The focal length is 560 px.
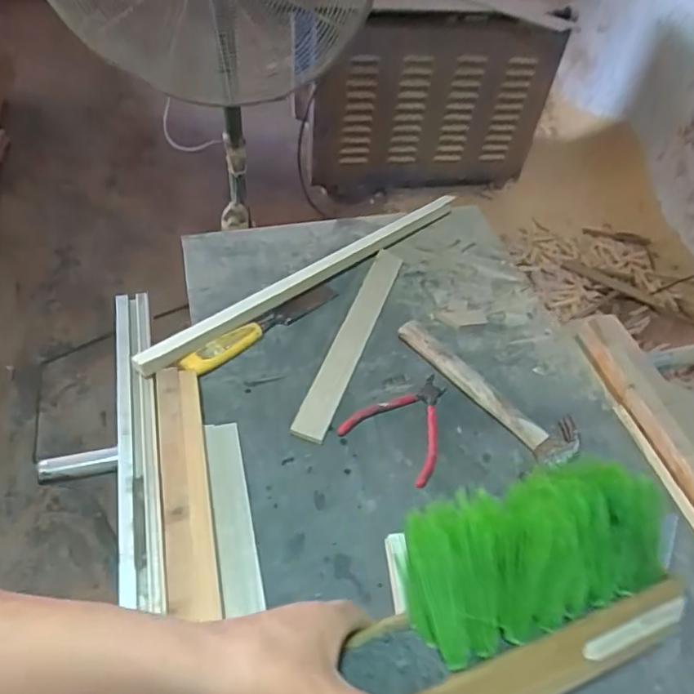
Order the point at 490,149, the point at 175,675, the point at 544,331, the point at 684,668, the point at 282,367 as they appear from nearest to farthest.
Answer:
the point at 175,675, the point at 684,668, the point at 282,367, the point at 544,331, the point at 490,149

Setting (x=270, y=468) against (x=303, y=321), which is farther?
(x=303, y=321)

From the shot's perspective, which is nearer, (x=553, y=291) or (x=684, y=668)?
(x=684, y=668)

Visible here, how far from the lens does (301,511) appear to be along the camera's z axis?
23.11 inches

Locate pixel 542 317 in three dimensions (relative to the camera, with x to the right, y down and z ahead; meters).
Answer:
(0.280, -0.043, 0.801)

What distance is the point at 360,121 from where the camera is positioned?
85.27 inches

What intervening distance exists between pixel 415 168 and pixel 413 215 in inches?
62.35

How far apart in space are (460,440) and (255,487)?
0.795 feet

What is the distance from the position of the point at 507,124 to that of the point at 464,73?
0.957 feet

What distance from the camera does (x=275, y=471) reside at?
0.612 meters

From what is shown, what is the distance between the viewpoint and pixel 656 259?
219.9 cm

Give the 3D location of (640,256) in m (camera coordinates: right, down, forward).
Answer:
(1.155, -0.355, 2.203)

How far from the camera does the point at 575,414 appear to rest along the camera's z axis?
69.8cm

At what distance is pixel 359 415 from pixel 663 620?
35.3 centimetres

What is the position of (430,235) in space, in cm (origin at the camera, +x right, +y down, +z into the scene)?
(13.4, -17.8, 89.5)

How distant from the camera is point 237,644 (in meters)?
0.332

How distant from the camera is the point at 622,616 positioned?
0.422 m

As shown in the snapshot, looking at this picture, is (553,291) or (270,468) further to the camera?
(553,291)

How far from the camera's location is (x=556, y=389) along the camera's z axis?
0.716 metres

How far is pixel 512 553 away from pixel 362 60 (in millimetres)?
1893

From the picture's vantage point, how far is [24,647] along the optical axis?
11.82 inches

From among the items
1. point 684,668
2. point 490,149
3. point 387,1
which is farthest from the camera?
point 490,149

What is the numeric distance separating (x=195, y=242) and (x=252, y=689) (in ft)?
2.227
